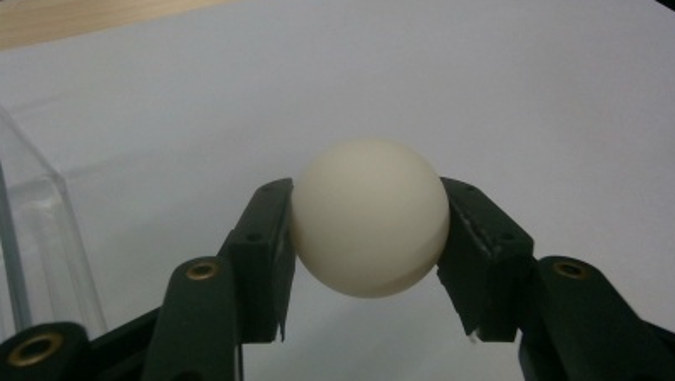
**Question:** the depth at the white ball near 370,216?
(A) 70 millimeters
(B) 35 millimeters
(C) 285 millimeters
(D) 141 millimeters
**Answer:** (A) 70 millimeters

**Question:** Now determine: the spot at pixel 534,363 or the spot at pixel 34,73, which is farther from the camera?
(A) the spot at pixel 534,363
(B) the spot at pixel 34,73
**Answer:** (B) the spot at pixel 34,73

**Question:** Given the spot at pixel 215,130 and the spot at pixel 85,252, return the one farther from the camera.
(A) the spot at pixel 85,252
(B) the spot at pixel 215,130
**Answer:** (B) the spot at pixel 215,130

**Question:** Which one is closer to the lens, the spot at pixel 328,346 or the spot at pixel 247,64, in this image?
(A) the spot at pixel 247,64
(B) the spot at pixel 328,346
**Answer:** (B) the spot at pixel 328,346

**Question:** Guess how far the spot at pixel 550,193 is from the lens.
(A) 1007 millimeters
(B) 242 millimeters
(C) 494 millimeters
**Answer:** (B) 242 millimeters

**Question:** how far is the spot at pixel 215,130 from the white ball near 370,216 in real life
(A) 466 millimeters
(B) 187 millimeters
(C) 736 millimeters
(D) 296 millimeters
**Answer:** (B) 187 millimeters

**Question:** Estimate how far the spot at pixel 534,363 lies from the spot at pixel 34,73 in the physical scene.
(A) 311 millimeters
(B) 219 millimeters
(C) 154 millimeters
**Answer:** (A) 311 millimeters

**Question:** What distance separates the spot at pixel 247,64 from the spot at pixel 328,346?
(A) 132 millimeters
(B) 201 millimeters
**Answer:** (B) 201 millimeters

